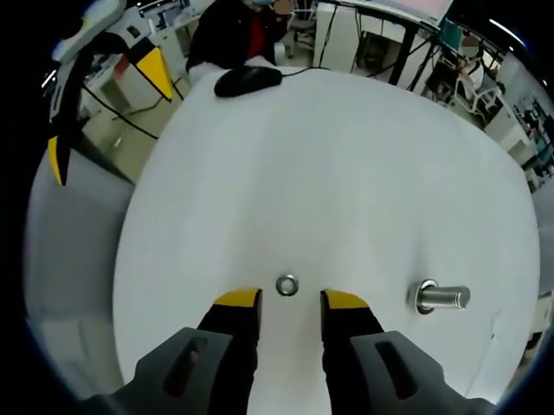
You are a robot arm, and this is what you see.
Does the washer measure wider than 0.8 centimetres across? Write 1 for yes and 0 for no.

1

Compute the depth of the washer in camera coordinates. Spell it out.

fifteen centimetres

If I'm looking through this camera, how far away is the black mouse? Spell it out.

twenty-two centimetres

